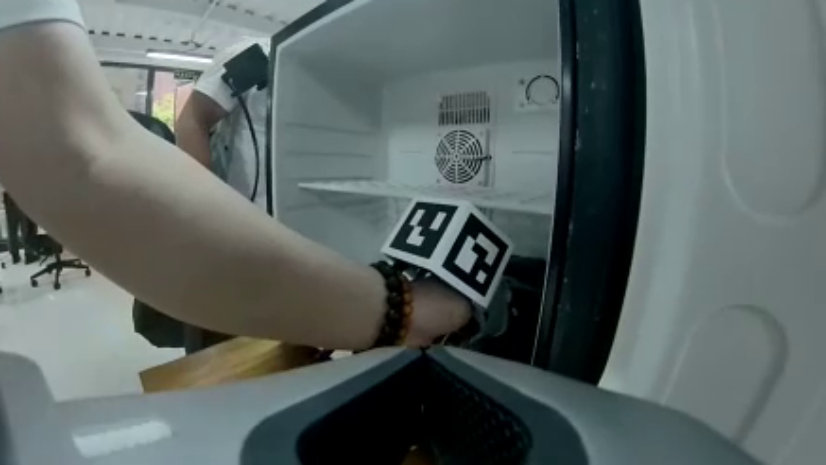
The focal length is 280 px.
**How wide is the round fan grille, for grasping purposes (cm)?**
That'd be about 7.8 cm.

